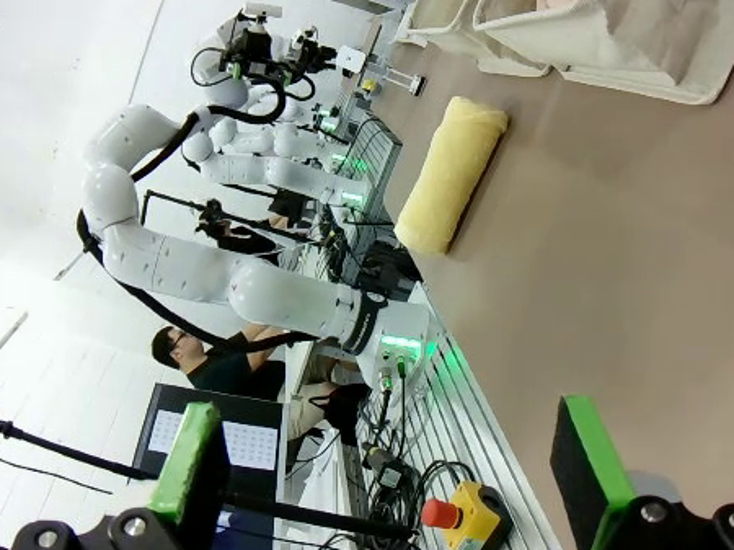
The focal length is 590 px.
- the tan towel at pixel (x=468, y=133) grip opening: 7 centimeters
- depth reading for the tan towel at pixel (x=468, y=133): 73 centimeters
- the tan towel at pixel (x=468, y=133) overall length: 21 centimeters
